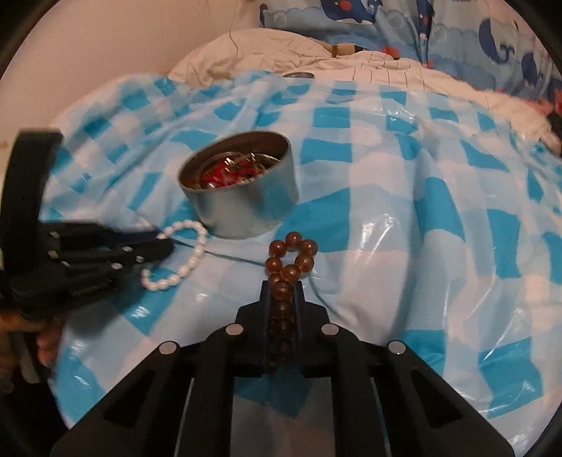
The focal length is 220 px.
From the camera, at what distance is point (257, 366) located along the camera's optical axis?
63mm

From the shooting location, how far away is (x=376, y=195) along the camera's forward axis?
0.489 ft

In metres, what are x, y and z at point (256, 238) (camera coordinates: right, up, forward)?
(-0.020, -0.002, 0.163)

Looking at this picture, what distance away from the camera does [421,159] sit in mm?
158

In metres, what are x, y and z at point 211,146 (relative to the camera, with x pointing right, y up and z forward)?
(-0.071, 0.090, 0.197)

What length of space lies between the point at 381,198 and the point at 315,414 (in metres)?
0.146

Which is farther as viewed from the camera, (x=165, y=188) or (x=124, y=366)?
(x=165, y=188)

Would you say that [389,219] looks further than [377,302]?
Yes

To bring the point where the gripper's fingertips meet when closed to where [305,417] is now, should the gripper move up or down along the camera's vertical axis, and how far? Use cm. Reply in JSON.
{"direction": "down", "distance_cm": 5.2}

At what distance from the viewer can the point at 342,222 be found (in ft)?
0.471

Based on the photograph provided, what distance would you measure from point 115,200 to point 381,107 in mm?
420

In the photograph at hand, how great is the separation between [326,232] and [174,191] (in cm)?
16.7

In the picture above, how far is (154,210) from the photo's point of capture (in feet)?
0.631

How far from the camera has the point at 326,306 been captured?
0.401 feet

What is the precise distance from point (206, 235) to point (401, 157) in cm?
19.6

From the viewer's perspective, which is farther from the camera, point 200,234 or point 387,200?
point 200,234

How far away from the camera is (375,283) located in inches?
4.72

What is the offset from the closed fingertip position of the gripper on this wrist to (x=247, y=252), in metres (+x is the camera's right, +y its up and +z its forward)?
(-0.026, 0.025, 0.023)

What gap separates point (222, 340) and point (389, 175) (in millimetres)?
171

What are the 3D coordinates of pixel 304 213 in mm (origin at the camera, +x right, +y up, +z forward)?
(17, 17, 166)

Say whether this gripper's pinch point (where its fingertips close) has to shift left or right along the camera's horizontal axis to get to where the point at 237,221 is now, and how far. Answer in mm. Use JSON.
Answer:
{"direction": "left", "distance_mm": 34}

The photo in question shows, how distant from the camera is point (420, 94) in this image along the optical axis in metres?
0.305

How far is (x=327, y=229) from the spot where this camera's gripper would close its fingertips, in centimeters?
5.3

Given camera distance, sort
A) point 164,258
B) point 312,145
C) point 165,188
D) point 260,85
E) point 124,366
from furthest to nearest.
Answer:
1. point 260,85
2. point 312,145
3. point 165,188
4. point 164,258
5. point 124,366

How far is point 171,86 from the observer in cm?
40.2

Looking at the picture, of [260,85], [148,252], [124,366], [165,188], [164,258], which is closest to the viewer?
[124,366]

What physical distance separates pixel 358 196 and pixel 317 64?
2.372 ft
